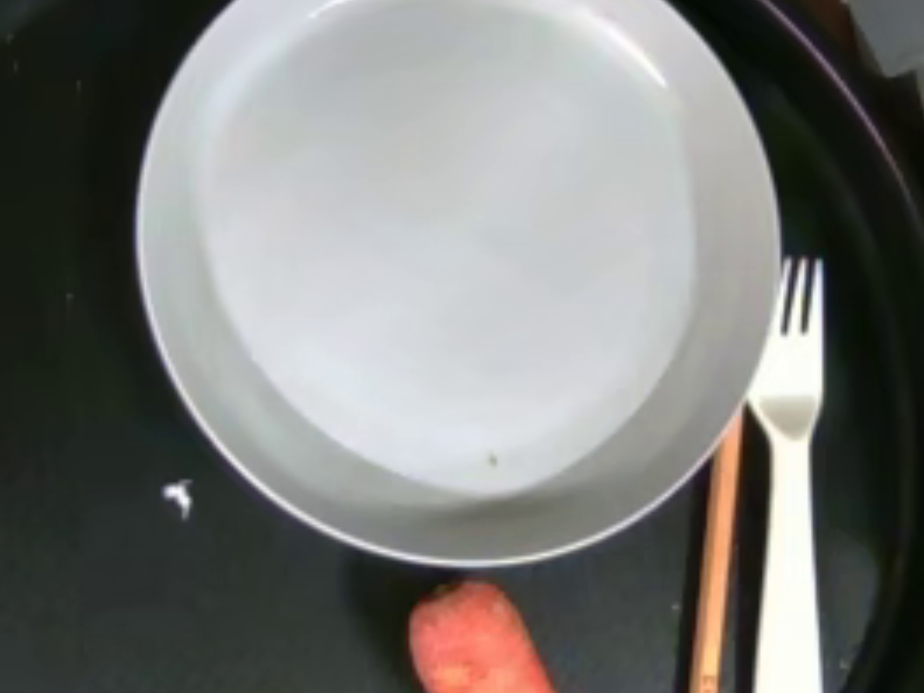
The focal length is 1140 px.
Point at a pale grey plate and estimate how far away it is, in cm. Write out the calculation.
Pixel: (456, 218)
Endpoints: (138, 241), (778, 241)
Apparent span = 778 − 138 = 640 px
True span ≈ 18.8 cm
Depth = focal length × true span ÷ apparent span = 1140 × 18.8 ÷ 640 = 33.5 cm
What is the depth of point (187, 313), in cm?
31.7
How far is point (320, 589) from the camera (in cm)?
32.8
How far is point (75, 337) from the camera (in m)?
0.318
